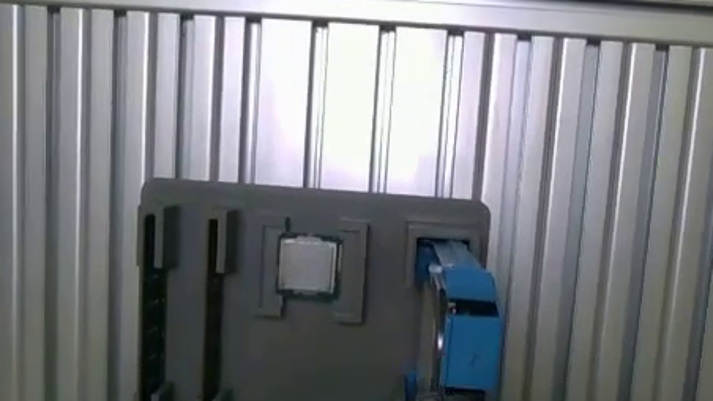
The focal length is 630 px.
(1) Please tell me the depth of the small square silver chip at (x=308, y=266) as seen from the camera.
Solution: I'd estimate 35.6 centimeters.
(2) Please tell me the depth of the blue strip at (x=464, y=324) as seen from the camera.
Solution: I'd estimate 21.5 centimeters.
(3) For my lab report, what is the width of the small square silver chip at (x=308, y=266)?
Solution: Around 3.3 centimeters, I'd say.
